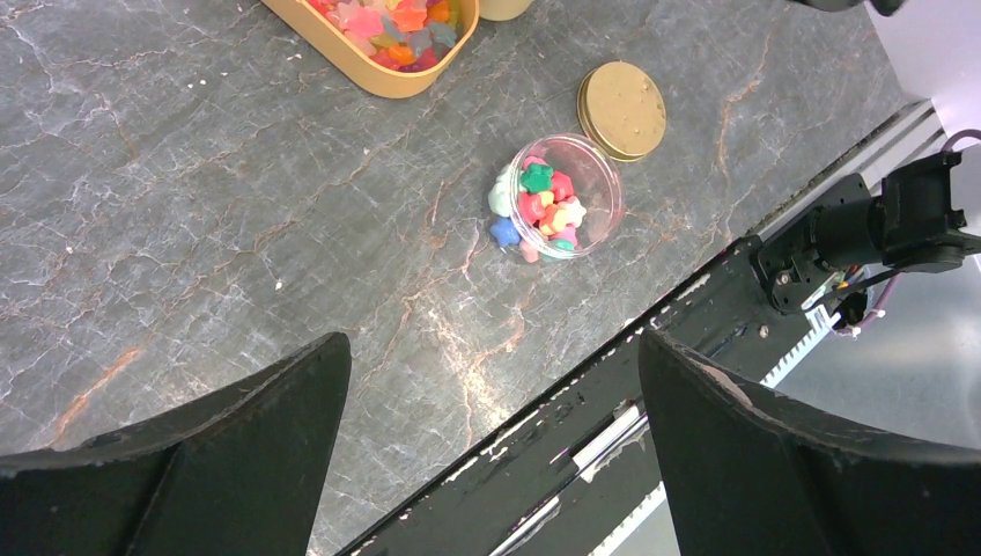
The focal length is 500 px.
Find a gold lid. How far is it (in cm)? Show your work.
Pixel: (618, 103)
Edge pixels: (587, 75), (656, 145)
Size in pixels = sqrt((656 - 587)^2 + (145 - 75)^2) = 98 px
Real size: about 8.4 cm
Depth = focal length * real size / size in pixels = 500 * 8.4 / 98 = 42.9 cm
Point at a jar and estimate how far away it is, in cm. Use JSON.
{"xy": [570, 153], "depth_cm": 36.0}
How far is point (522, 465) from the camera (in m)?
0.358
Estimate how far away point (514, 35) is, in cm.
39.4
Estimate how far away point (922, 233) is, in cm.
38.5
